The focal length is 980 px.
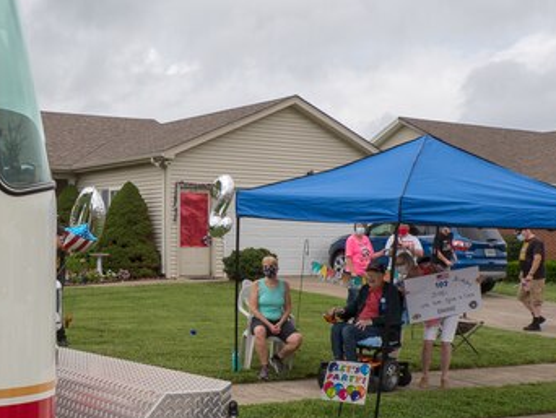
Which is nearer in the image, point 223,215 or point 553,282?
point 223,215

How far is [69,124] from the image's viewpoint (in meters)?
31.0

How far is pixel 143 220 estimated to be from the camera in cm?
2468

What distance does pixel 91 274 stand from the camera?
23.6m

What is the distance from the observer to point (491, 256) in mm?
24068

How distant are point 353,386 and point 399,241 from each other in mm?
2215

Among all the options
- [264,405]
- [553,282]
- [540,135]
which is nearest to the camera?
[264,405]

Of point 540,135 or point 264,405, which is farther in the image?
point 540,135

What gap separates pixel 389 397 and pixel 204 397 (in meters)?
6.67

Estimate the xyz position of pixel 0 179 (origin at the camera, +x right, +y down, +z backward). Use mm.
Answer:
(-832, -90, -2872)

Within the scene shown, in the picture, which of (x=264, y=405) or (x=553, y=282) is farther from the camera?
(x=553, y=282)

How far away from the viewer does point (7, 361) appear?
287cm

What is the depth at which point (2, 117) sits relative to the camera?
2.93 meters

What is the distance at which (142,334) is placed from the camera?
530 inches

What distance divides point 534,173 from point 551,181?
1392 mm

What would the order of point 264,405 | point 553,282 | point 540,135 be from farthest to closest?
point 540,135 > point 553,282 > point 264,405

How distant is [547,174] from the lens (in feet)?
113

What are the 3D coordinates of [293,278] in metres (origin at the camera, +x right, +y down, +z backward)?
(0.38, 1.86, -26.22)

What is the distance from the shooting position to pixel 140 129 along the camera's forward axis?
30.2 m

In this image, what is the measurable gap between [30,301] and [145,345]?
31.2 feet

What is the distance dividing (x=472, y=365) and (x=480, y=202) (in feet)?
12.4

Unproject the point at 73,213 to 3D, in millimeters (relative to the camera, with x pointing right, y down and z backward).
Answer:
(-1610, 37, -7622)

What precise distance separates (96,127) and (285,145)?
23.5 feet
